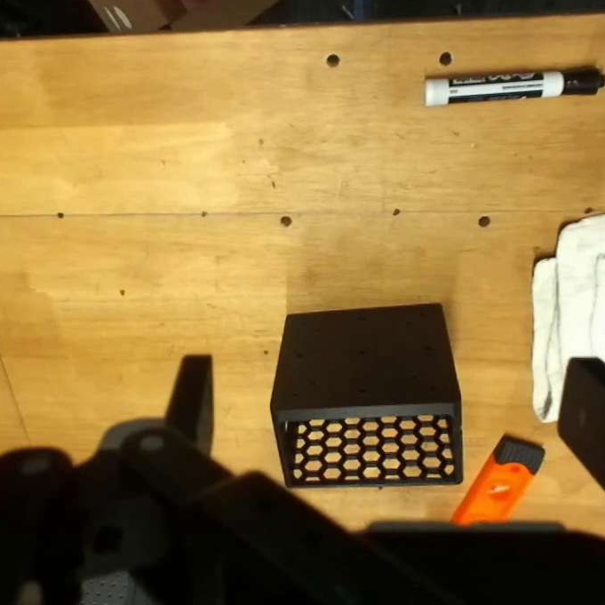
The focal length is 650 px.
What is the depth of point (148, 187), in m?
0.546
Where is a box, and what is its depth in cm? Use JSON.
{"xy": [365, 362], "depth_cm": 50.4}
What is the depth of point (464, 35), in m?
0.456
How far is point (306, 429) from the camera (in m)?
0.531
